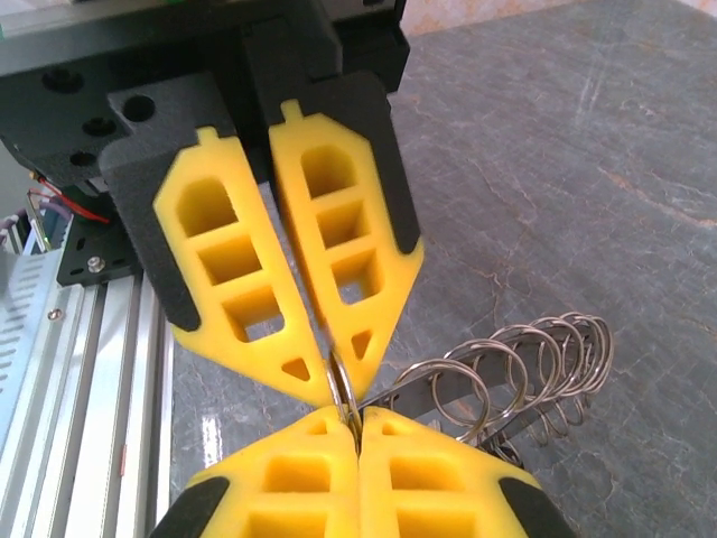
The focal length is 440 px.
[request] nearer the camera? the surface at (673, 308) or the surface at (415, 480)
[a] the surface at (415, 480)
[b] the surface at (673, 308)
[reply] a
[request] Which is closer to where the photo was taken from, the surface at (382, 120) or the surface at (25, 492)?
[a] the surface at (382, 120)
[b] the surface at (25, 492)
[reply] a
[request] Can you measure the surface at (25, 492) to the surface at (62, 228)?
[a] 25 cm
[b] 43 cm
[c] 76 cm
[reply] a
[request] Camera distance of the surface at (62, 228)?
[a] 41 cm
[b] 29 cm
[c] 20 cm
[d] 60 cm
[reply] a
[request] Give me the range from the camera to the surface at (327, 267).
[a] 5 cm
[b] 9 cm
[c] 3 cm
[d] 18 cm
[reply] b
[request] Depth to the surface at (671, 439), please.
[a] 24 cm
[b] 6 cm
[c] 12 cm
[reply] a
